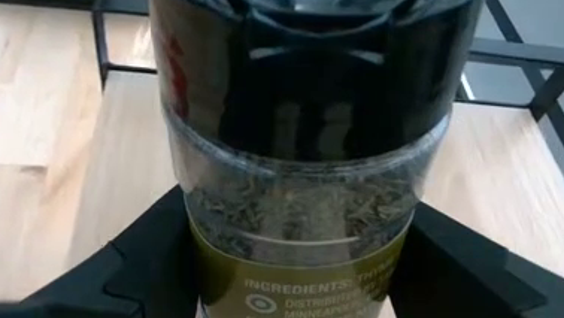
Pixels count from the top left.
Now find how far the point at 214,315 is from the point at 94,111. In m, please.
0.310 metres
In this picture, how far from the camera is the point at 534,224? In m, please.
0.198 metres
Compute the depth of the point at 214,315 in camera coordinates. In m, please.
0.090 metres
